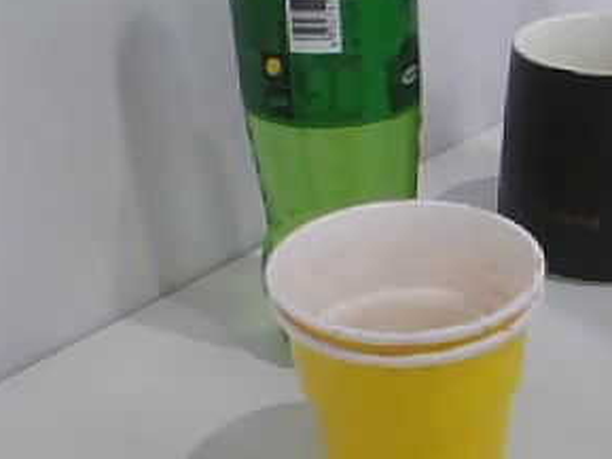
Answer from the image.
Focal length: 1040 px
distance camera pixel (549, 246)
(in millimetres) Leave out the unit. 412
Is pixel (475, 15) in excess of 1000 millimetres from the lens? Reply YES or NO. NO
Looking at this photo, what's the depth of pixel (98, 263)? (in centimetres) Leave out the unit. 40.4
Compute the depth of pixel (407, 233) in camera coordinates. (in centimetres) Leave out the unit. 30.1
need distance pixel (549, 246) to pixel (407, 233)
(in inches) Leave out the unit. 5.1
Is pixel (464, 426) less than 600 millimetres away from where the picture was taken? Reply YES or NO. YES
